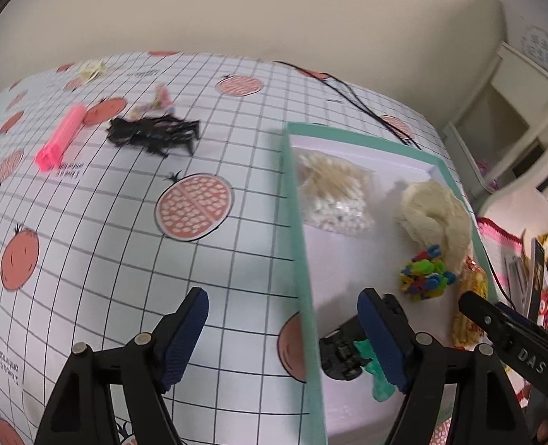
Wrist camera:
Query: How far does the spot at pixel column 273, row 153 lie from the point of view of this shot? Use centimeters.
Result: 24.0 cm
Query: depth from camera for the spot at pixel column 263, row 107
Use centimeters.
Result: 28.2 cm
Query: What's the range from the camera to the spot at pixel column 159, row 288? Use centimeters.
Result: 15.2 cm
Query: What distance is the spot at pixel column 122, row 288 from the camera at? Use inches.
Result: 5.7 in
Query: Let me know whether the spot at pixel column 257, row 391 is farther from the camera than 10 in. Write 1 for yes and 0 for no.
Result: 0
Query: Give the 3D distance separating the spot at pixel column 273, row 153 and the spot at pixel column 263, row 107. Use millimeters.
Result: 88 mm
